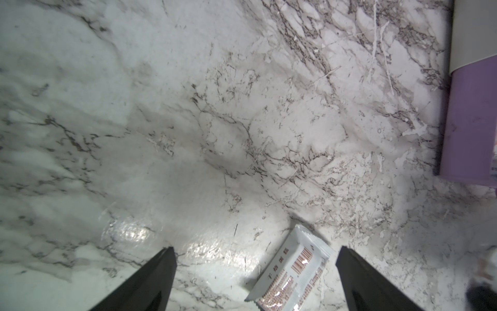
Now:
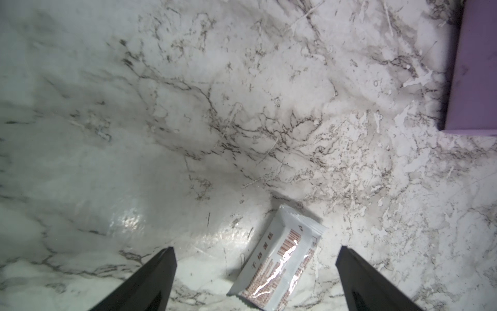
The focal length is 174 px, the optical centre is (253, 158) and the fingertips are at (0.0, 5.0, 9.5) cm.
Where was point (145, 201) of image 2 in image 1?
[189, 207]
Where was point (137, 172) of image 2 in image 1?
[187, 183]
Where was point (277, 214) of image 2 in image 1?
[292, 233]
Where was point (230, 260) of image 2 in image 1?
[249, 270]
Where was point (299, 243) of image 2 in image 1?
[310, 261]
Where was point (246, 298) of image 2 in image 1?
[261, 306]
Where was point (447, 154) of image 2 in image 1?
[443, 198]
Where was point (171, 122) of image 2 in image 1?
[218, 147]
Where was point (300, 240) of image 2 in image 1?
[311, 258]
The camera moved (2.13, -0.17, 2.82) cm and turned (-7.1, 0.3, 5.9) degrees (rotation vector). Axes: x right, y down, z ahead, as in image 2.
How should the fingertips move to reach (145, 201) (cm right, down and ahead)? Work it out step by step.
Match in image 1: (189, 207)
Lens distortion: small
With the camera's turn undone = (189, 207) rotated by (7.1, -0.3, -5.9) degrees = (194, 191)
Parallax in x = 194 - 145 = 49 px
Pixels from centre = 194 - 253 = -59 px
Depth = (focal length · move right - pixels from centre · move ahead) / parallax = (174 · 2.13 - (-59) · 2.82) / 49 = (370.62 - (-166.38)) / 49 = 537 / 49 = 11.0 cm
Right of the camera ≈ -6.9 cm
Down from the camera ≈ 2.5 cm
From the fingertips = (right, down, depth) - fingertips = (-6.9, 2.5, 11.0) - (0.0, 5.0, 9.5) = (-6.9, -2.5, 1.5) cm
Is that point where the fingertips would close? no
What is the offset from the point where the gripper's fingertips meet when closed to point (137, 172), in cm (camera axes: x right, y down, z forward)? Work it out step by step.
Match in image 1: (187, 183)
Lens distortion: small
With the camera's turn undone = (187, 183) rotated by (7.1, -0.3, -5.9) degrees = (189, 168)
Parallax in x = 189 - 137 = 52 px
Pixels from centre = 189 - 253 = -64 px
Depth = (focal length · move right - pixels from centre · move ahead) / parallax = (174 · 2.13 - (-64) · 2.82) / 52 = (370.62 - (-180.48)) / 52 = 551.1 / 52 = 10.6 cm
Right of the camera = (x - centre x) · depth / focal length = (137 - 253) · 10.6 / 174 = -7.1 cm
Down from the camera = (y - centre y) · depth / focal length = (172 - 158) · 10.6 / 174 = 0.9 cm
From the fingertips = (right, down, depth) - fingertips = (-7.1, 0.9, 10.6) - (0.0, 5.0, 9.5) = (-7.1, -4.1, 1.1) cm
Is that point where the fingertips would close? no
